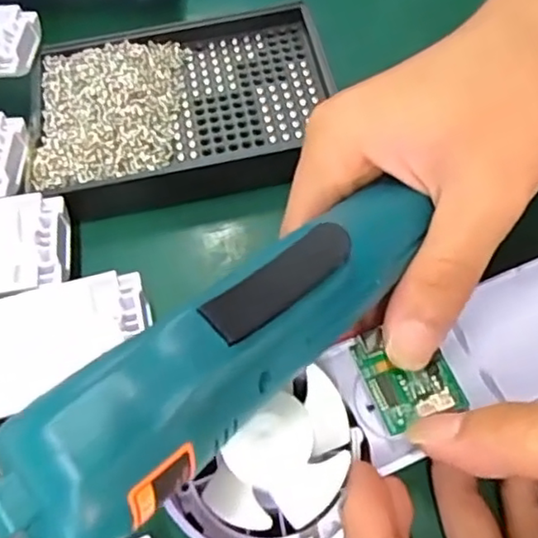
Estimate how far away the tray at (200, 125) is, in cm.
28.8
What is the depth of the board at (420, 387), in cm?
20.1
